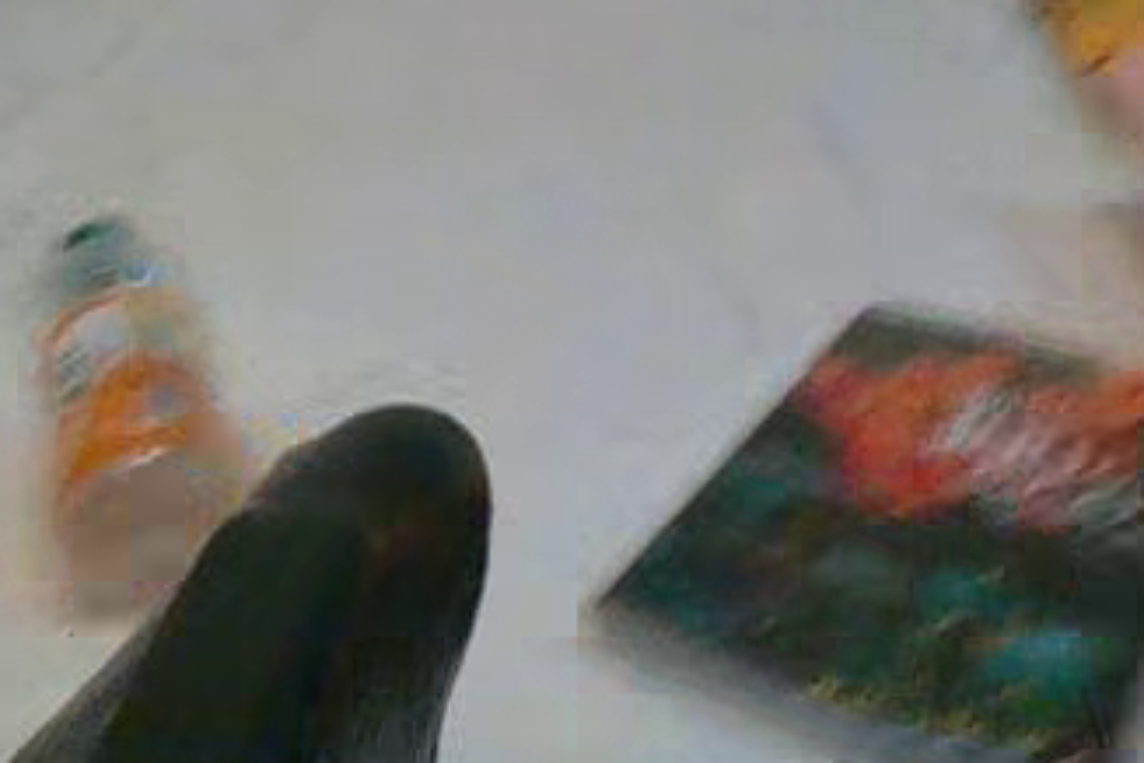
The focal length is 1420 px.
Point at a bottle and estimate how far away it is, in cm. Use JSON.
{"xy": [148, 460], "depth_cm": 38.1}
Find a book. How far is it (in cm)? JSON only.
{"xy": [904, 575], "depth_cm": 40.8}
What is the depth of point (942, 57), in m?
0.845
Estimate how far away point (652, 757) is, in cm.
36.5
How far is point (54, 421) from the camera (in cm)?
41.0
